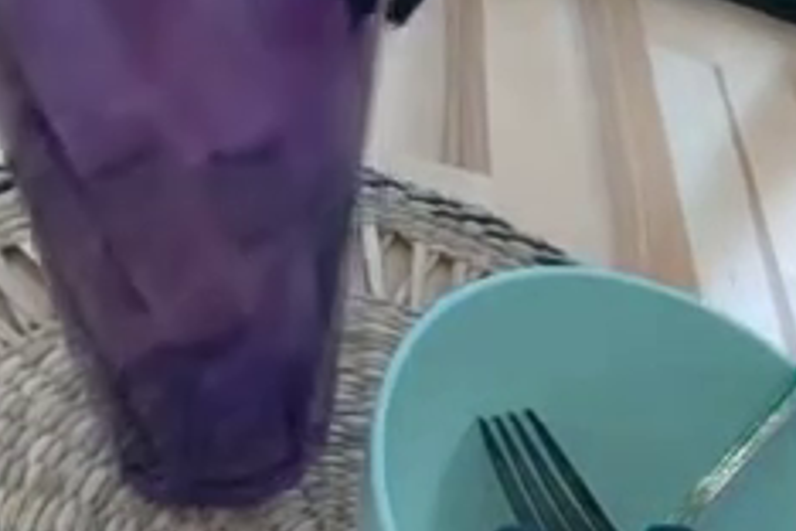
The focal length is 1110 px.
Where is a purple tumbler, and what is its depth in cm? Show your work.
Position in the image: (181, 144)
Edge pixels: (17, 181), (375, 50)
Apparent size = √((375 − 17)² + (181 − 50)²) = 381 px
Physical size ≈ 7.7 cm
Depth = focal length × physical size / apparent size = 1110 × 7.7 / 381 = 22.4 cm
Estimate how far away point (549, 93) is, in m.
0.511
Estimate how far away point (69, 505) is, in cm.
29.4
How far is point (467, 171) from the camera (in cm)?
45.2
